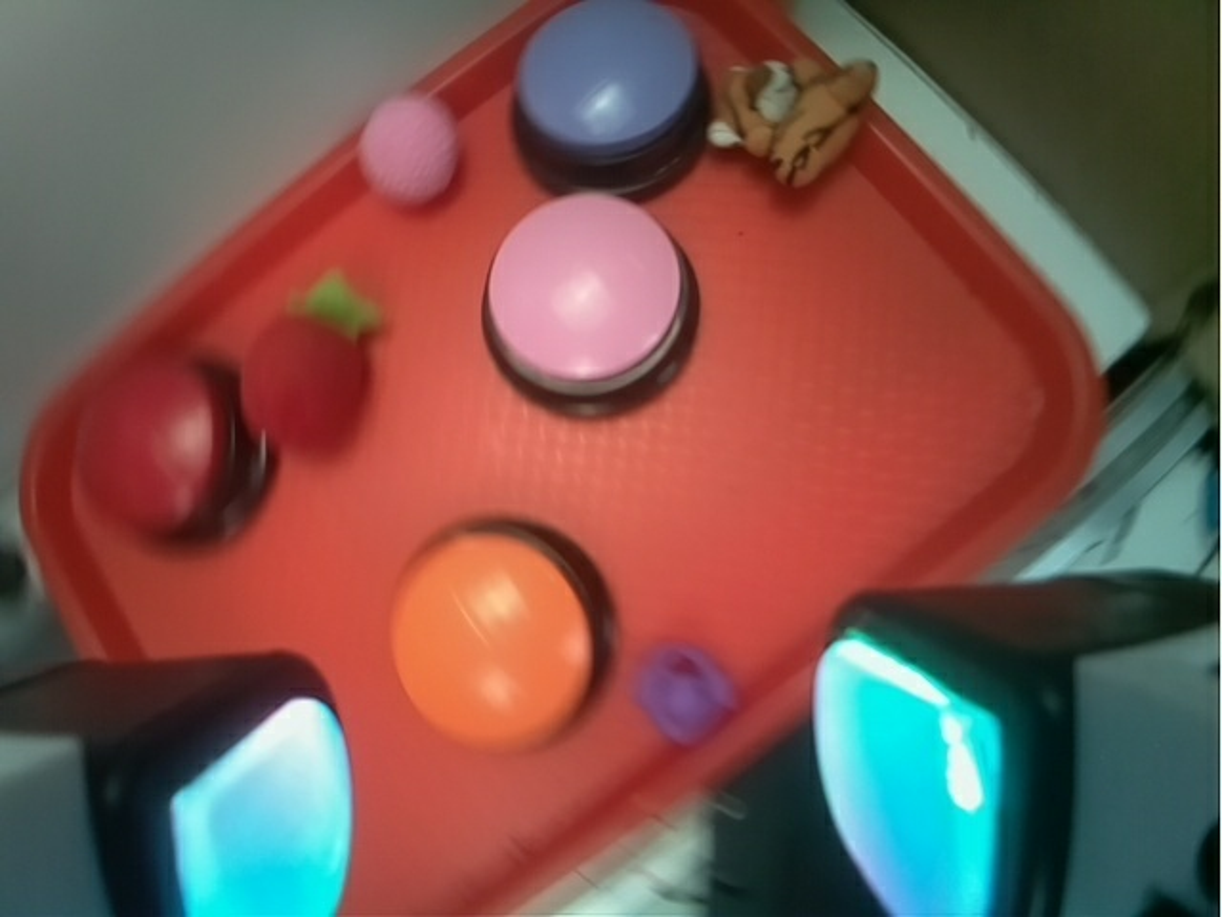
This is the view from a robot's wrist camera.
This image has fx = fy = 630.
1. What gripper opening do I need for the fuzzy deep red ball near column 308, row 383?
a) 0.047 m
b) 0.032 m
a)
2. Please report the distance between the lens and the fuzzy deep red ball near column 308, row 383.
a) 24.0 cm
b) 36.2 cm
a)
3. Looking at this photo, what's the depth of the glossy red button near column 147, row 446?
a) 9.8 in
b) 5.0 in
a)
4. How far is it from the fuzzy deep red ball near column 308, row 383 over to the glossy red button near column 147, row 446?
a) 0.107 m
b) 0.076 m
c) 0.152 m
b)
